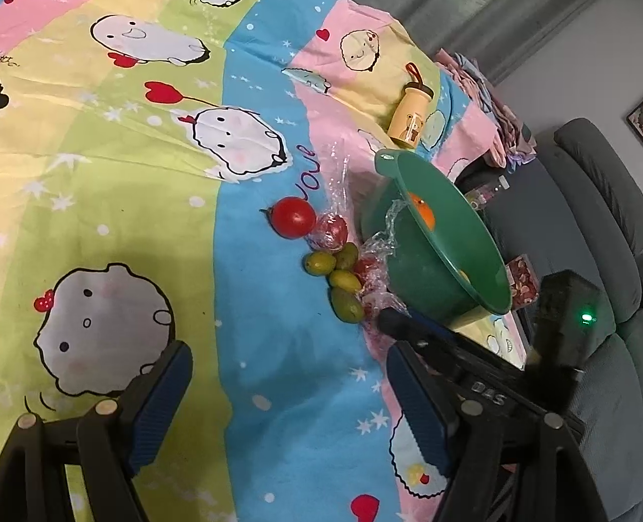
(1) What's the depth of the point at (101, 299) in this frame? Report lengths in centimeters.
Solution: 12.3 centimeters.
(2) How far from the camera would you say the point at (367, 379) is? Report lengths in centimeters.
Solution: 20.2 centimeters.
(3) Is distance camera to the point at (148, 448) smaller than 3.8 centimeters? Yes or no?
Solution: No.
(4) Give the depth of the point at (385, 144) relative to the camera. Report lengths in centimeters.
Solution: 52.8 centimeters.
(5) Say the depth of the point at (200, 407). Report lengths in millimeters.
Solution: 128 millimeters.
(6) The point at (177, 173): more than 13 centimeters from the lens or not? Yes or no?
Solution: Yes.
